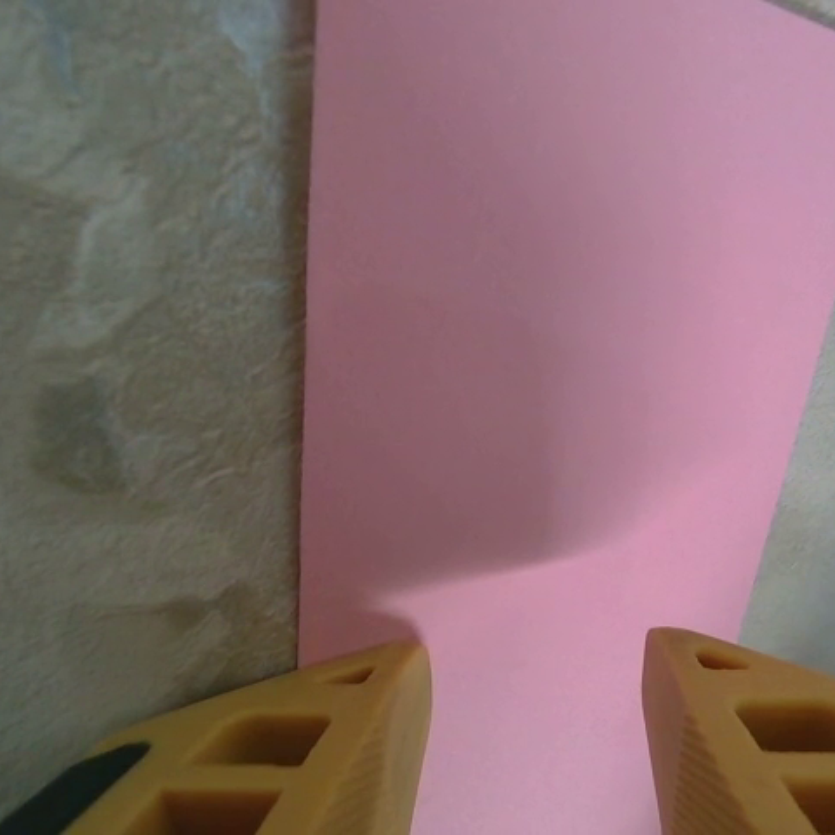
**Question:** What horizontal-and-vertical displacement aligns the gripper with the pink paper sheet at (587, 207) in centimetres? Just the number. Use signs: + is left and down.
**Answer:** [-0.7, -5.8]

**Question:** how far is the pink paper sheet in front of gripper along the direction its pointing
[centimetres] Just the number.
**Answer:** 1.5

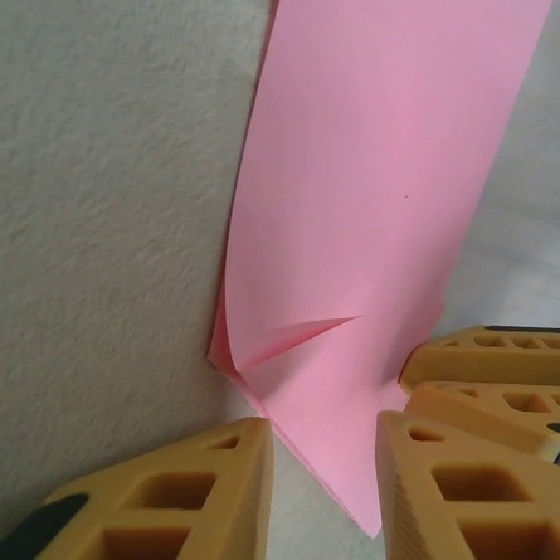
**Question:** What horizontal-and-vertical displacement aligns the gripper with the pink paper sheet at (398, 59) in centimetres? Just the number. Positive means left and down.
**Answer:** [-1.6, -6.4]

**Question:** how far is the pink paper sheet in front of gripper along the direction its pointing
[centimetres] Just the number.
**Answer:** 3.7

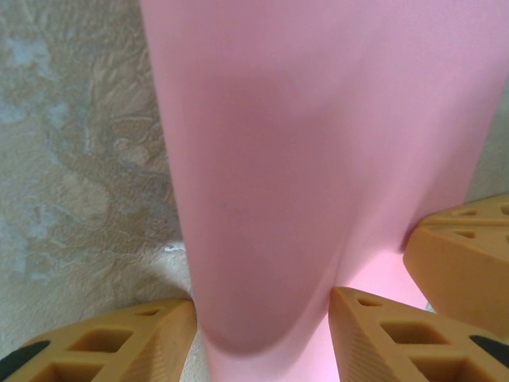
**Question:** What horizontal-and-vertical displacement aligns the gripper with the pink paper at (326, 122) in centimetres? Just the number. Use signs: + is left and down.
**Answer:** [-1.4, -5.6]

